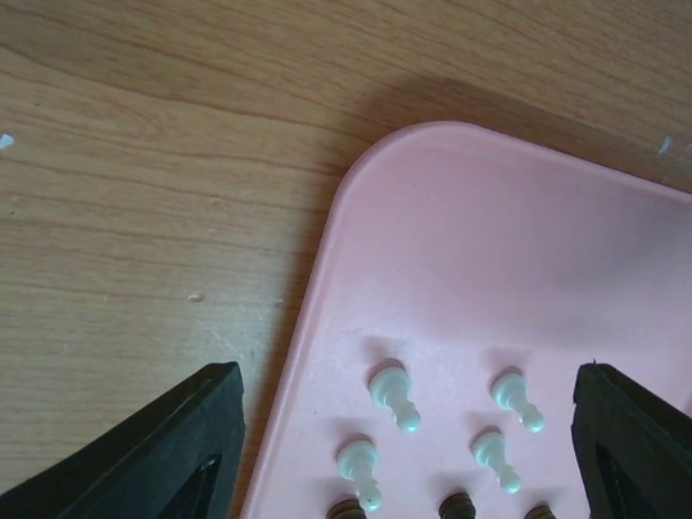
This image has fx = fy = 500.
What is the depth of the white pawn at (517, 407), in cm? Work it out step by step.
True size ≈ 2.3 cm
Endpoints: (502, 376), (530, 431)
Apparent size = √((530 - 502)² + (431 - 376)²) = 62 px
Depth = focal length · true size / apparent size = 500 · 2.3 / 62 = 18.5 cm
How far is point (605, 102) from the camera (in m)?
0.18
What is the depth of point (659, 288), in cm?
21.9
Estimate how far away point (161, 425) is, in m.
0.07
